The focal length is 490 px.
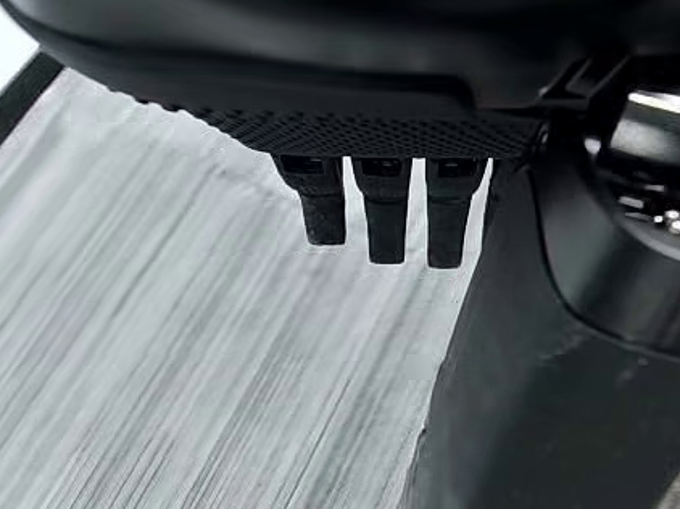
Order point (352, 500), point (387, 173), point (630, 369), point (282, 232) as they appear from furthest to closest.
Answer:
1. point (282, 232)
2. point (352, 500)
3. point (387, 173)
4. point (630, 369)

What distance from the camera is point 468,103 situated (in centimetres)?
5.9

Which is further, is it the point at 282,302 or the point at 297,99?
the point at 282,302

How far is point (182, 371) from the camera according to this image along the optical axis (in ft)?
2.071

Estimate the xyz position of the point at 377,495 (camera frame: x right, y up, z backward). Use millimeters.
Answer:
(43, -266, -546)

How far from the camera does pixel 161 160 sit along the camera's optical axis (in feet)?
2.419

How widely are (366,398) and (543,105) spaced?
0.561 m

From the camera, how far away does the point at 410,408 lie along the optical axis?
574 mm

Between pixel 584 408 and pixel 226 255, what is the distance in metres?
0.641

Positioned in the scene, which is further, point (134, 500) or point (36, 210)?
point (36, 210)

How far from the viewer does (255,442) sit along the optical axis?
0.590 m

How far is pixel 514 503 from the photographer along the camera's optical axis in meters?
0.072

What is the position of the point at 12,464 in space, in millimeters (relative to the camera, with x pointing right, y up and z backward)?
(-359, -234, -624)

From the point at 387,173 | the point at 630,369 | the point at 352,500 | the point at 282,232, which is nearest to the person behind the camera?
the point at 630,369

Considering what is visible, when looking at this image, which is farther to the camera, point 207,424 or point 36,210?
point 36,210

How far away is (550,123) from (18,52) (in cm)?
93.7

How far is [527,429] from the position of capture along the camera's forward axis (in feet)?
0.210

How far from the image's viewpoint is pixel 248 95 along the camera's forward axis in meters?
0.065

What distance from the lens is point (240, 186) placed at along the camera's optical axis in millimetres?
707

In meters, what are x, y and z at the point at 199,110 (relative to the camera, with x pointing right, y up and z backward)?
(-0.019, 0.020, -0.073)

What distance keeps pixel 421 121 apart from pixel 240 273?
2.005 ft

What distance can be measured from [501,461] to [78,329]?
688mm
